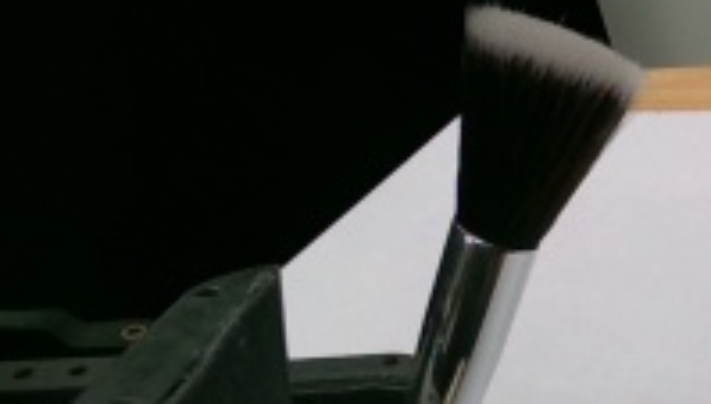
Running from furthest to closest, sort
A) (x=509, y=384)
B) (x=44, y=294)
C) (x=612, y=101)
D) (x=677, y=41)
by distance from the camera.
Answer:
(x=677, y=41) → (x=44, y=294) → (x=509, y=384) → (x=612, y=101)

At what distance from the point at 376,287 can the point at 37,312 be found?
0.337m

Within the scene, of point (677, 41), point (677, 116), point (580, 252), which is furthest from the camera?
point (677, 41)

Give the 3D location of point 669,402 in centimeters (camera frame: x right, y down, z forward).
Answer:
(12.8, 8.1, 29.7)

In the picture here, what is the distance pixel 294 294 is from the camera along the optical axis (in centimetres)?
54.6

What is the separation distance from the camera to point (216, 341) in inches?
3.28

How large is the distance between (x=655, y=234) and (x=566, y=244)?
0.178 ft

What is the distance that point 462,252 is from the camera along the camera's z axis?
119 mm

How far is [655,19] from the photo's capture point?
1667 millimetres

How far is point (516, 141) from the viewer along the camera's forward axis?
0.356ft

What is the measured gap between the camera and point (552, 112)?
0.346 ft

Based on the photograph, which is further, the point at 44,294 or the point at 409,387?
the point at 44,294

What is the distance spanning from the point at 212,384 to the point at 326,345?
0.396 metres

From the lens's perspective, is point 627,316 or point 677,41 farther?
point 677,41

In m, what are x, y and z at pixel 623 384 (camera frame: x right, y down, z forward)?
(0.116, 0.079, 0.318)

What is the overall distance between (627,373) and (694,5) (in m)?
1.476

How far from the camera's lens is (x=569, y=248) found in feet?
1.393

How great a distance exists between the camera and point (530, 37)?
109mm

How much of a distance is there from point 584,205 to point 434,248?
0.102 metres

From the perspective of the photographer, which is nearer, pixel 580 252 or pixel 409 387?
pixel 409 387

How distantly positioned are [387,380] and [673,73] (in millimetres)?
526

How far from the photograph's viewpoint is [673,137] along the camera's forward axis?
0.469 meters

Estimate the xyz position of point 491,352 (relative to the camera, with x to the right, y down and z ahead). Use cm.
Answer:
(2.2, 2.4, 12.4)
